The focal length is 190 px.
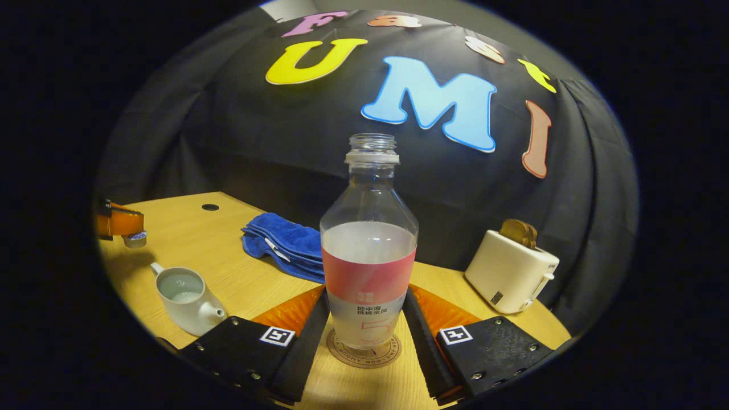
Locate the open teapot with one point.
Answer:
[185,299]

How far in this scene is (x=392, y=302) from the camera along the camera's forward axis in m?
0.096

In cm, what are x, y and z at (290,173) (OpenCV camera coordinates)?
(-19.4, -10.5, 43.8)

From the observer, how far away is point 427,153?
0.378m

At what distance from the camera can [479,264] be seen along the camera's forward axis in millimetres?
343

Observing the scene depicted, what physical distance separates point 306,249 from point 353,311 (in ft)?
0.705

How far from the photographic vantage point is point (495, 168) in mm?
361

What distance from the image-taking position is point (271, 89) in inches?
15.78

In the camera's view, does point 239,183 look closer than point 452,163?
No

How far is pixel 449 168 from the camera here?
0.377 meters

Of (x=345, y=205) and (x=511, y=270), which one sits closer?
(x=345, y=205)

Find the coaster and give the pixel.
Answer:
(365, 355)

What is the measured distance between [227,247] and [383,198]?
0.316 meters

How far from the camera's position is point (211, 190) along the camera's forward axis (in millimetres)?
470

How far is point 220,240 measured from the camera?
10.42 inches

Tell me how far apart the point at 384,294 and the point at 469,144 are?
426 millimetres

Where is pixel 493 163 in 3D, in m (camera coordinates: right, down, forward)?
(0.318, -0.132, 0.359)

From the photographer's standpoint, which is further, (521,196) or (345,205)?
(521,196)

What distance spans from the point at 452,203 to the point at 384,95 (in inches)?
13.32
